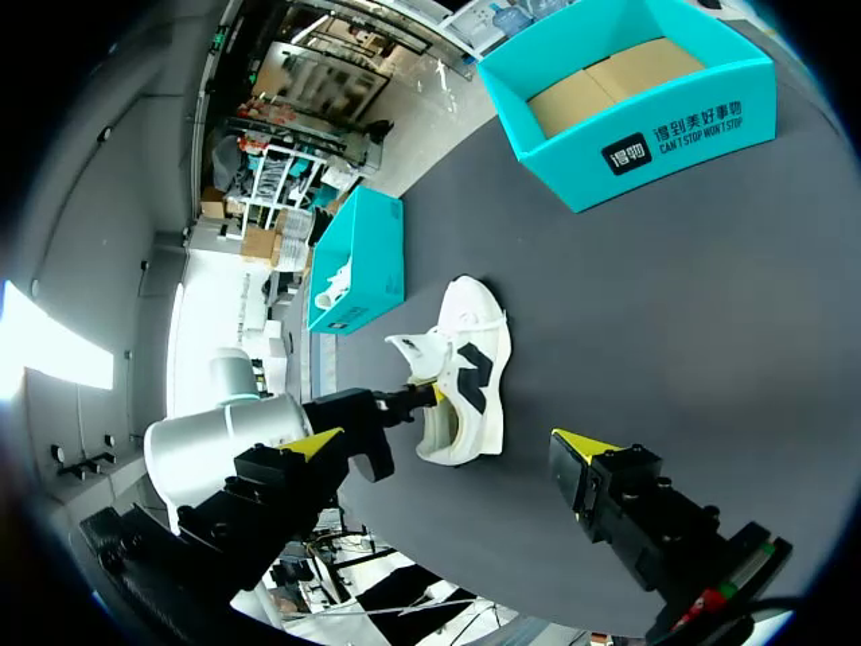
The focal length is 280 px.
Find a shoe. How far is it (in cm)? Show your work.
Position in the image: (462, 355)
Edge pixels: (441, 311), (480, 454)
Apparent size = √((480 - 441)² + (454 - 311)²) = 148 px
Physical size ≈ 22.5 cm
Depth = focal length · physical size / apparent size = 280 · 22.5 / 148 = 42.6 cm
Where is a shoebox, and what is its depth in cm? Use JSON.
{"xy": [363, 236], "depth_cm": 60.3}
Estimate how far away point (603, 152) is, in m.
0.23
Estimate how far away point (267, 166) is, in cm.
247.2
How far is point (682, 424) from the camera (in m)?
0.22
